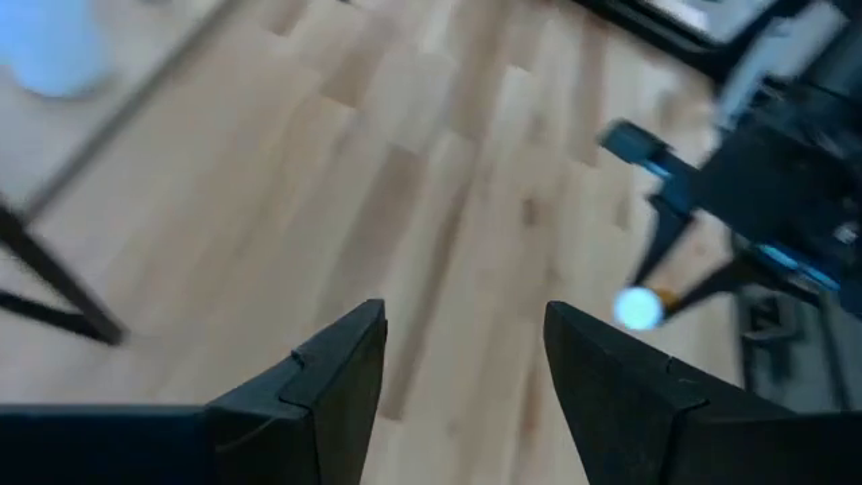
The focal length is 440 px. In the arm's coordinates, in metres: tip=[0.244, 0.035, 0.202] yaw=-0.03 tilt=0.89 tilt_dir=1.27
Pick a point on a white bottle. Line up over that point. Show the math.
White bottle: at (55, 49)
Spot straight below the gripper: (347, 423)
Offset right in the picture ≈ -0.140 m
Offset up in the picture ≈ 0.101 m
Picture right, in the arm's axes = (cos(yaw), sin(yaw)) = (cos(-0.03), sin(-0.03)) = (1.000, -0.030)
Picture up, in the arm's axes = (-sin(yaw), cos(yaw)) = (0.030, 1.000)
Move = offset right * picture right + offset up * picture up = -0.140 * (1.000, -0.030) + 0.101 * (0.030, 1.000) = (-0.137, 0.105) m
New position = tip + move = (0.244, 0.035) + (-0.137, 0.105) = (0.107, 0.140) m
Distance to move = sqrt((-0.137)^2 + 0.105^2) = 0.173 m
Lined up before moving (within 0.02 m)? 0.173 >= 0.02, so no
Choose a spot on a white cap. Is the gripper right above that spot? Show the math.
White cap: at (639, 311)
Spot straight below the gripper: (347, 423)
Offset right in the picture ≈ 0.164 m
Offset up in the picture ≈ 0.060 m
Picture right, in the arm's axes = (cos(yaw), sin(yaw)) = (cos(-0.03), sin(-0.03)) = (1.000, -0.030)
Picture up, in the arm's axes = (-sin(yaw), cos(yaw)) = (0.030, 1.000)
Move = offset right * picture right + offset up * picture up = 0.164 * (1.000, -0.030) + 0.060 * (0.030, 1.000) = (0.166, 0.055) m
New position = tip + move = (0.244, 0.035) + (0.166, 0.055) = (0.410, 0.090) m
Distance to move = sqrt(0.166^2 + 0.055^2) = 0.175 m
Lined up (within 0.02 m)? 0.175 >= 0.02, so no
